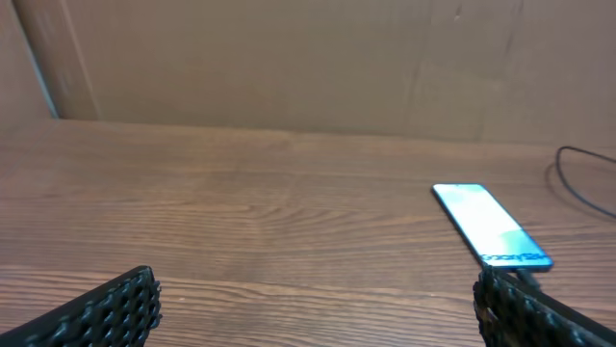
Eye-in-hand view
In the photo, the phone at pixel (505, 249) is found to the right of the gripper.
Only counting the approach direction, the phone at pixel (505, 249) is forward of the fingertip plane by 20 cm.
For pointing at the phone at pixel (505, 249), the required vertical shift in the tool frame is down.
